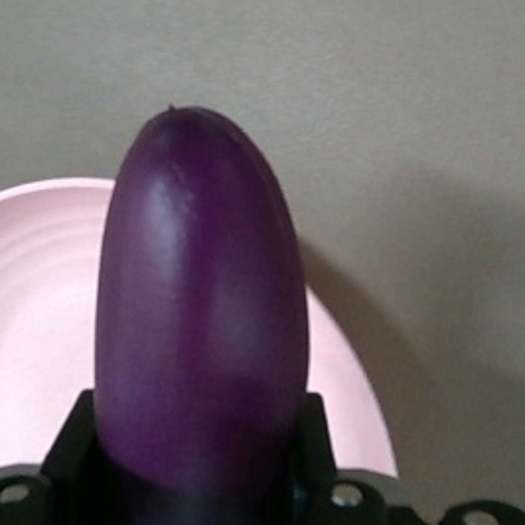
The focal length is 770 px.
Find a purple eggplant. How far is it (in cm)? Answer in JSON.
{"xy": [204, 291], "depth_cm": 12.3}
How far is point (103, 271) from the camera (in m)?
0.134
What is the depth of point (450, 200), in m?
0.235
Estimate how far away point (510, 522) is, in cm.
10.8
